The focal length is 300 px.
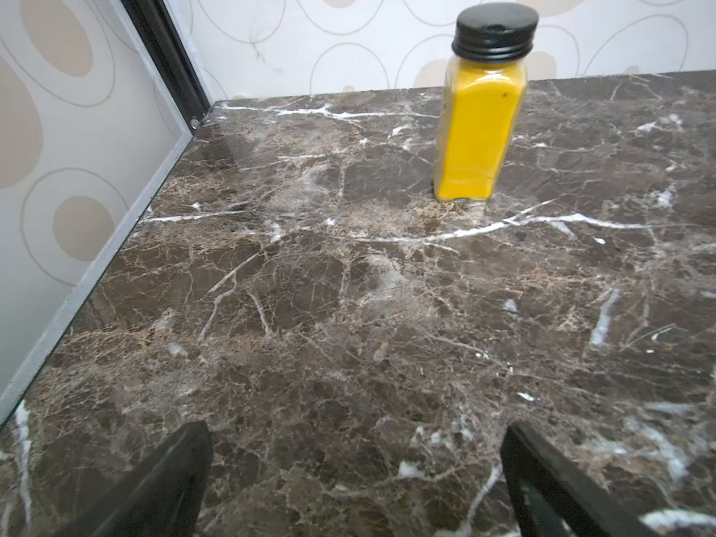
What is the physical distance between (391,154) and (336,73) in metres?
0.17

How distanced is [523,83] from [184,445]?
219 millimetres

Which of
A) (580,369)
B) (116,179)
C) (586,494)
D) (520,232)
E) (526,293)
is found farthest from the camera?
(116,179)

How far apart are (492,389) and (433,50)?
1.185ft

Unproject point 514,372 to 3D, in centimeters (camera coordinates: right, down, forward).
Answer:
(8.4, 5.3, 16.3)

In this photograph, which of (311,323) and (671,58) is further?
(671,58)

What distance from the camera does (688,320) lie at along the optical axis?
170 millimetres

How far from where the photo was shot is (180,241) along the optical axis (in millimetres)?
245

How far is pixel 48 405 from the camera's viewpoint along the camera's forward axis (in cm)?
17.8

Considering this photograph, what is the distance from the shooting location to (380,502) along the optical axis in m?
0.14

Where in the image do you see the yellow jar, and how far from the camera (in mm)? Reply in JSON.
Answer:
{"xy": [480, 135], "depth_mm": 191}

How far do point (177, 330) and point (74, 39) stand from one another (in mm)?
285

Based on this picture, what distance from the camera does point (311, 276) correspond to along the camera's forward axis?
0.696 feet

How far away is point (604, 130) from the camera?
10.67 inches

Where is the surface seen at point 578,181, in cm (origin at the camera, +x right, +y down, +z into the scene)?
(17.4, -6.5, 23.9)

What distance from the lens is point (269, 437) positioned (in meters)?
0.16

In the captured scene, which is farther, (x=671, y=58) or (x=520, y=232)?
(x=671, y=58)

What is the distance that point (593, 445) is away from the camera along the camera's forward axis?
14.2 cm
